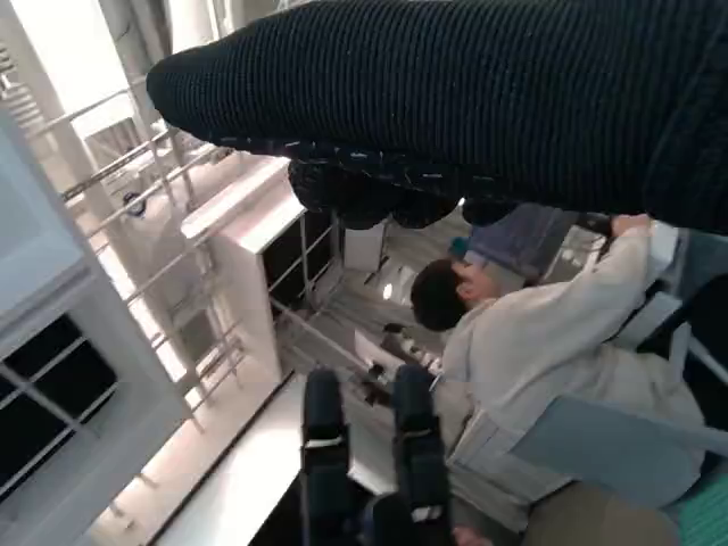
What's the camera depth reading for point x=465, y=357?
[a] 105.6 cm
[b] 52.7 cm
a

